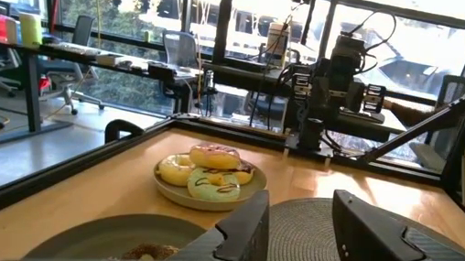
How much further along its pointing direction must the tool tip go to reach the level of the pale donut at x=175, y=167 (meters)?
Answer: Estimated 0.358 m.
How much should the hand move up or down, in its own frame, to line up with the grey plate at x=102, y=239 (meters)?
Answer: Move the gripper 0.150 m down.
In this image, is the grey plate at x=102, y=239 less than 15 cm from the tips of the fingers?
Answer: no
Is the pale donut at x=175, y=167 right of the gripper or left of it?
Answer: Left!
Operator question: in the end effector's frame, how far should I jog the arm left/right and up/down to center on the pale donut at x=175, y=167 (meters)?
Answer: Move 0.180 m left and 0.135 m down.
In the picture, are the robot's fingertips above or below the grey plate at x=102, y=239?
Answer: The robot's fingertips appear above the grey plate at x=102, y=239 in the picture.
